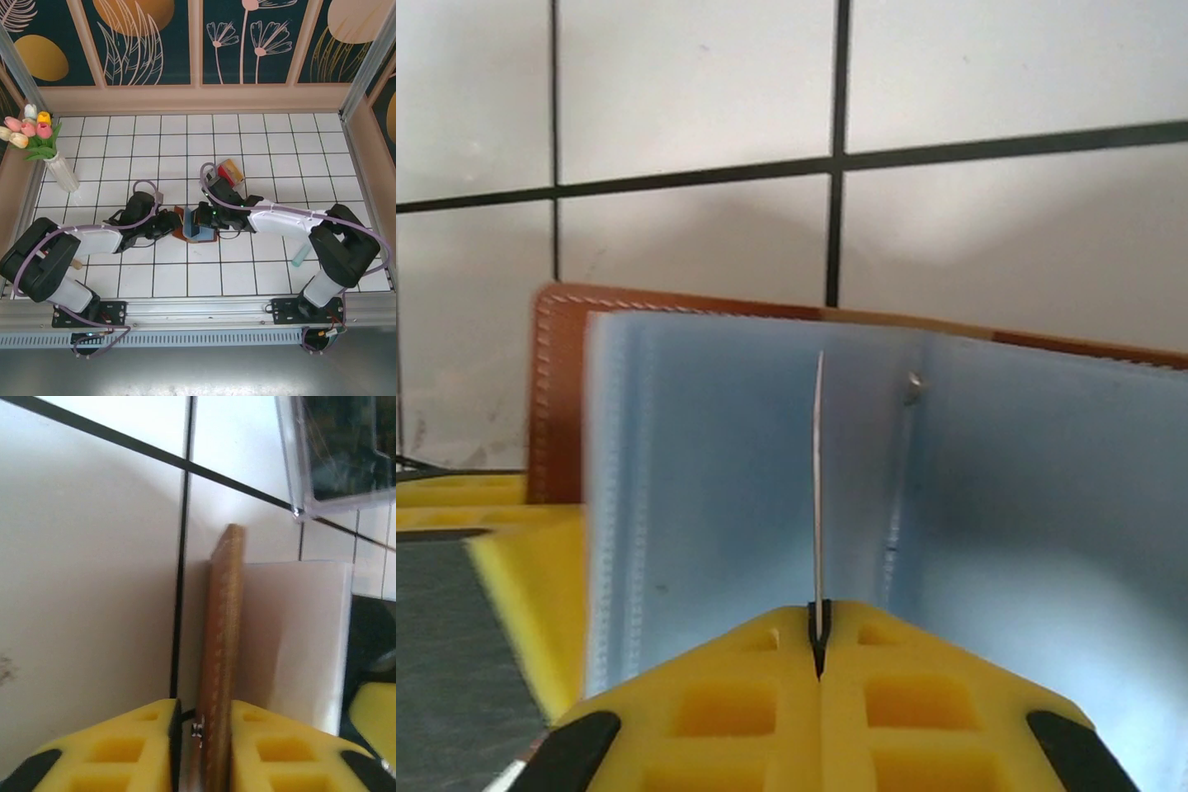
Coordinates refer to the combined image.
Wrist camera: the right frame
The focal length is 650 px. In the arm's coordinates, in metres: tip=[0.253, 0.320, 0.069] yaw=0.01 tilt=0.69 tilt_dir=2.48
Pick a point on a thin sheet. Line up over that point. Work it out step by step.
Thin sheet: pixel (819, 479)
Spot straight below the gripper: (937, 564)
Offset right in the image ≈ -0.013 m
Offset up in the image ≈ 0.019 m
Image right, in the arm's axes = (cos(yaw), sin(yaw)) = (cos(0.01), sin(0.01)) = (1.000, 0.010)
Image up, in the arm's axes = (-sin(yaw), cos(yaw)) = (-0.010, 1.000)
Move = offset right × image right + offset up × image up = -0.013 × (1.000, 0.010) + 0.019 × (-0.010, 1.000) = (-0.013, 0.019) m
Target = tip + move = (0.253, 0.320) + (-0.013, 0.019) = (0.240, 0.339) m
Length of the move = √((-0.013)² + 0.019²) = 0.023 m
Lined up already (within 0.02 m)? 0.023 ≥ 0.02, so no
